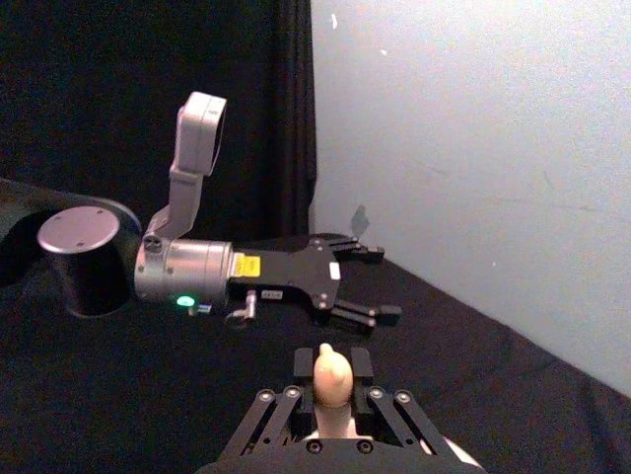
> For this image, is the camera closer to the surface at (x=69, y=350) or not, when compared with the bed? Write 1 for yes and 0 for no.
The camera can't see the bed from here.
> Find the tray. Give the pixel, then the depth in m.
I can't find the tray in this picture.
> The surface at (x=164, y=392) is how far from the camera (m)? Answer in a sentence.
It's roughly 0.383m from the lens.
> Quick one: depth of the small yellow sticker (m)? Tell me briefly.
0.341m or so.
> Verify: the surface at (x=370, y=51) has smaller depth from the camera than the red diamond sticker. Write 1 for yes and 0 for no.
I can't see the red diamond sticker here.
